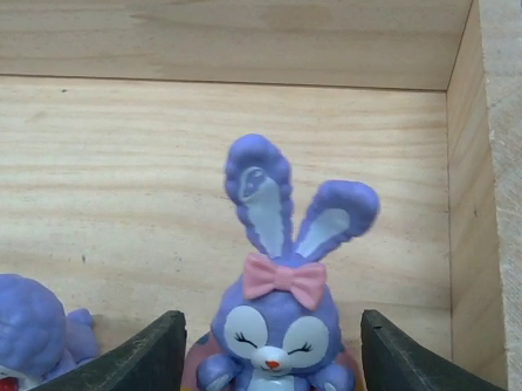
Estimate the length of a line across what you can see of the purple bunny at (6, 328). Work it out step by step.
Physical size ~ 3.0 cm
Endpoints: (6, 274), (6, 377)
Apparent size = 377 - 274 = 103 px
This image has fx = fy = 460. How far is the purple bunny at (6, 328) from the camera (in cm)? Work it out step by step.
Depth = focal length * physical size / apparent size = 460 * 3.0 / 103 = 13.4 cm
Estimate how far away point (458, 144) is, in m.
0.181
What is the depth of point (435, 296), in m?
0.173
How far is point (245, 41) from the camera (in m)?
0.202
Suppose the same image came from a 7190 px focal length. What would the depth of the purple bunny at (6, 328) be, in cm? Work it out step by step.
Depth = focal length * physical size / apparent size = 7190 * 3.0 / 103 = 209.4 cm
